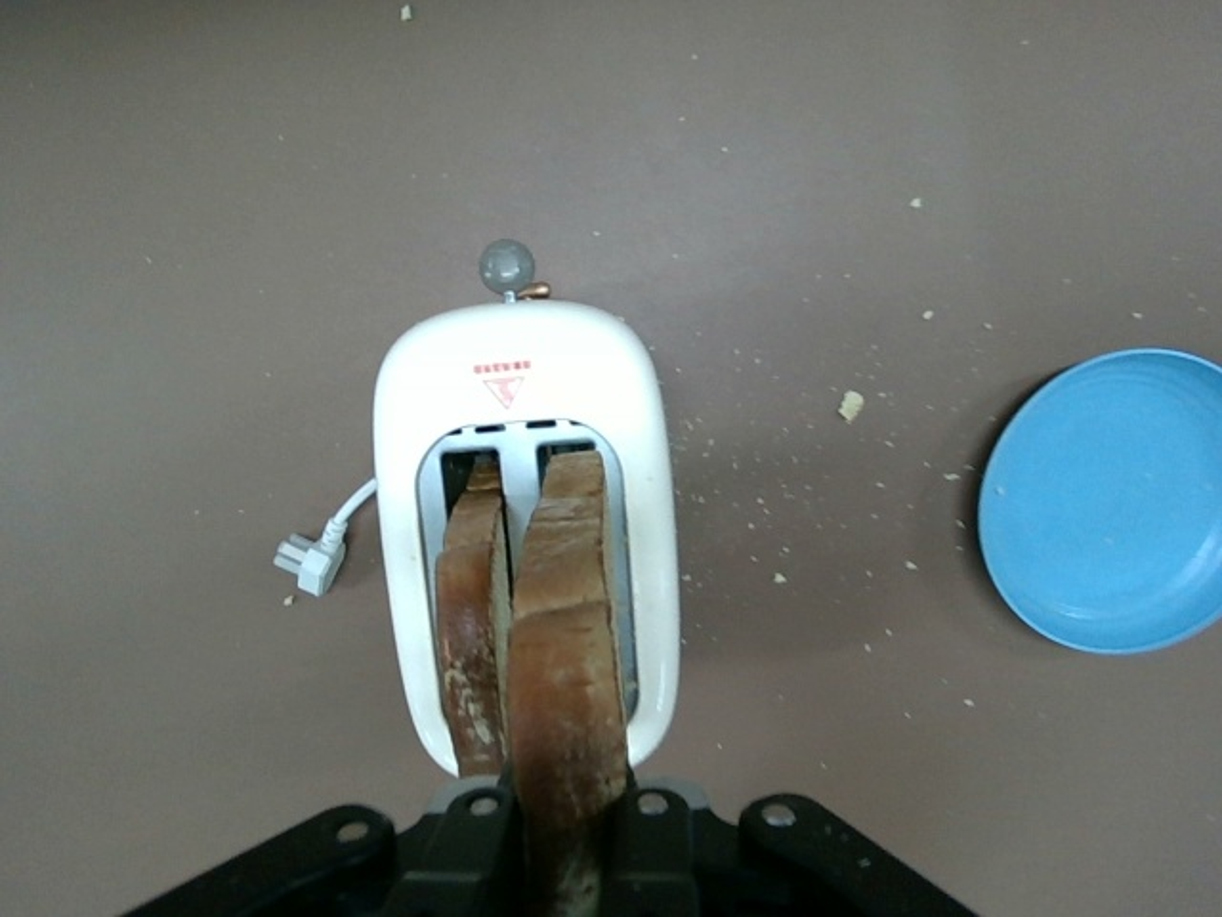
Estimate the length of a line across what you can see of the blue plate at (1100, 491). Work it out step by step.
Actual span ≈ 19.4 cm
Opposite edges: (1100, 358), (1100, 652)
Span in the image = 652 − 358 = 294 px
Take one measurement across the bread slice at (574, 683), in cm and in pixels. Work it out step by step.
Actual span ≈ 1.6 cm
Opposite edges: (508, 687), (619, 681)
Span in the image = √((619 − 508)² + (687 − 681)²) = 111 px
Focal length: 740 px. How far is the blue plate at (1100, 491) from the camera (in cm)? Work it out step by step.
Depth = focal length × actual span ÷ span in the image = 740 × 19.4 ÷ 294 = 48.8 cm
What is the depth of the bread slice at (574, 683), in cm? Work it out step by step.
Depth = focal length × actual span ÷ span in the image = 740 × 1.6 ÷ 111 = 10.7 cm
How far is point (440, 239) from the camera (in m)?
0.459
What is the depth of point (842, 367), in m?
0.477
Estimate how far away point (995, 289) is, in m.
0.472
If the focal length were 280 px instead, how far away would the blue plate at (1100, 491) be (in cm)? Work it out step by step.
Depth = focal length × actual span ÷ span in the image = 280 × 19.4 ÷ 294 = 18.5 cm
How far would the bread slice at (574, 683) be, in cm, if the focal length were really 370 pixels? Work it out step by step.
Depth = focal length × actual span ÷ span in the image = 370 × 1.6 ÷ 111 = 5.3 cm
